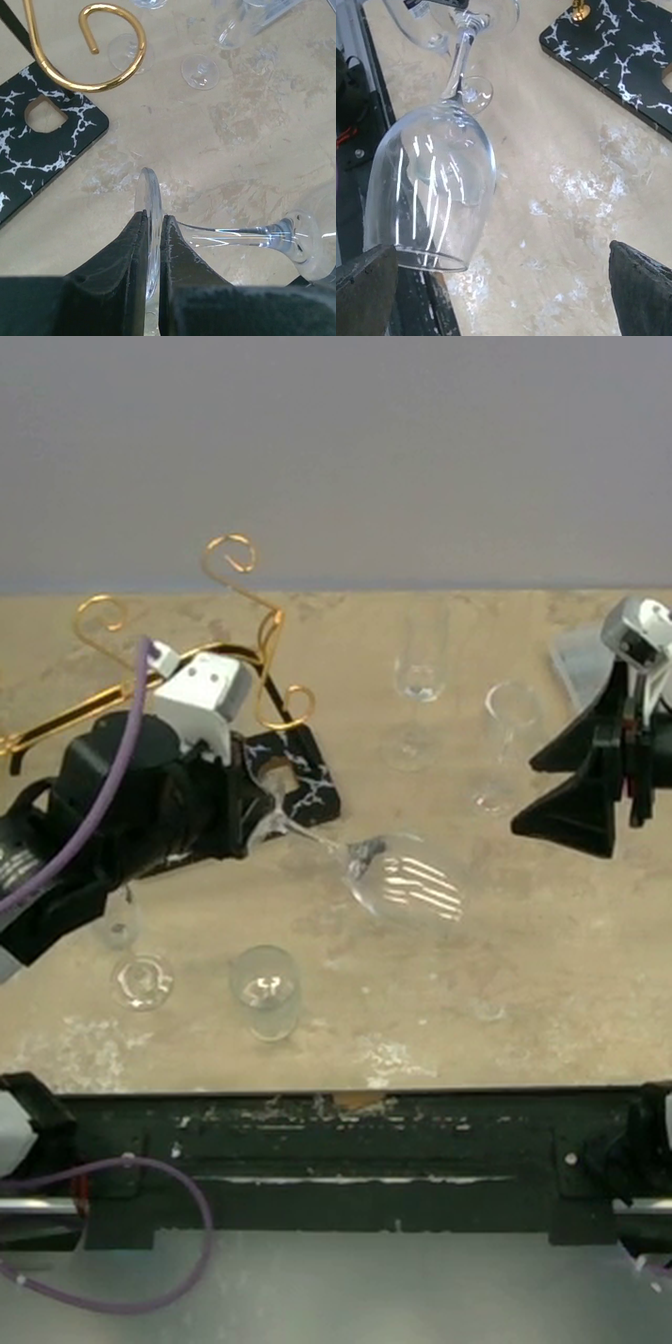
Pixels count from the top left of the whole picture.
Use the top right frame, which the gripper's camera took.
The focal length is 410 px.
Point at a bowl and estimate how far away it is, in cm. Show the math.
Pixel: (429, 185)
Edges: (418, 269), (445, 101)
Span in the image = sqrt((445 - 418)^2 + (269 - 101)^2) = 170 px
Real span ≈ 10.7 cm
Depth = focal length * real span / span in the image = 410 * 10.7 / 170 = 25.8 cm
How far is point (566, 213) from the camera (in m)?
0.495
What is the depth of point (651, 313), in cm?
10.2
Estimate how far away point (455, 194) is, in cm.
24.1
